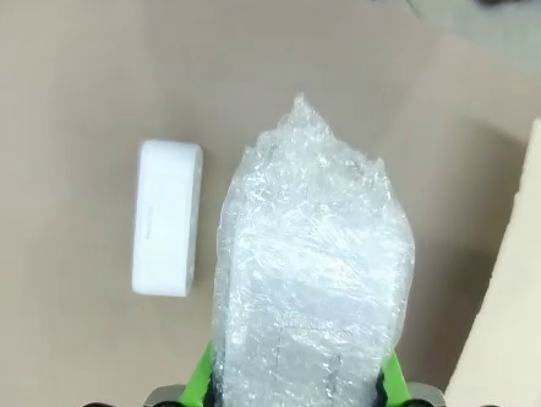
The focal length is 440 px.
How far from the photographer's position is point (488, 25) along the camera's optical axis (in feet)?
4.466

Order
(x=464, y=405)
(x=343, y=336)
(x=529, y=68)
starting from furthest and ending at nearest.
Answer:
(x=529, y=68) > (x=464, y=405) > (x=343, y=336)

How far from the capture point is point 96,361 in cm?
43.1

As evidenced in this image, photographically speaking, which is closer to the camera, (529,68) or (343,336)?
(343,336)

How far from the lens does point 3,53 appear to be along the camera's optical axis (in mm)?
424

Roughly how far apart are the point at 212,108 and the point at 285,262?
0.347 m

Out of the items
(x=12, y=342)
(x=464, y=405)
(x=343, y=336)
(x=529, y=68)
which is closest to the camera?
(x=343, y=336)

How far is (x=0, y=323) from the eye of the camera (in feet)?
1.397

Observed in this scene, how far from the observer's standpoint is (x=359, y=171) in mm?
117

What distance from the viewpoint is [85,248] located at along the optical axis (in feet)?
1.413

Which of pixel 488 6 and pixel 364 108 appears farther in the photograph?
pixel 488 6

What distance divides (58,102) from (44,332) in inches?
9.78

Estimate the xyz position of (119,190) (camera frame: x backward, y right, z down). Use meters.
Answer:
(-0.432, -0.153, -0.014)

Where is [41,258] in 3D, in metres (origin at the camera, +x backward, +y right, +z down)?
(-0.428, -0.245, 0.055)

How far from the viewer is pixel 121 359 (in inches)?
17.02

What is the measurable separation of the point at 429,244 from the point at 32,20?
1.654 feet

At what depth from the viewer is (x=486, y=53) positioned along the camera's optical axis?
451mm

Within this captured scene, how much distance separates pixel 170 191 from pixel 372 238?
275 mm

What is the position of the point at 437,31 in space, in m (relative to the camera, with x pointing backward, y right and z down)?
(-0.448, 0.185, -0.194)

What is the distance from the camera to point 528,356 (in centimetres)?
33.6

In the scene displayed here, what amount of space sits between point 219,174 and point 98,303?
0.603 feet

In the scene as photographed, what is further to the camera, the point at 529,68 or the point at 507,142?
the point at 529,68

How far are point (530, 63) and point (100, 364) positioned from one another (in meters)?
1.609
